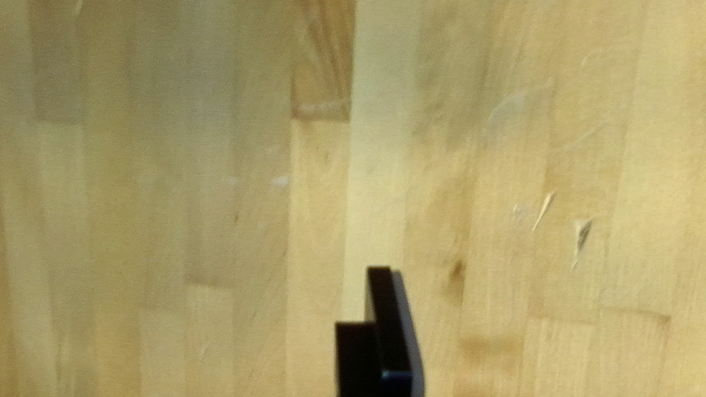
From the look of it, the pale wood-strip desk at <80, 142> is 345 millimeters from the camera.
In this image, the depth of point <661, 124> is roughly 276 millimeters.
Seen from the camera, point <356, 193> lies at a depth of 312 millimeters.
The scene depth at point <186, 293> is 346 millimeters.
The picture puts point <225, 391> at a depth of 350 millimeters.
The estimated depth of point <316, 332> from the camera is 330 millimeters.
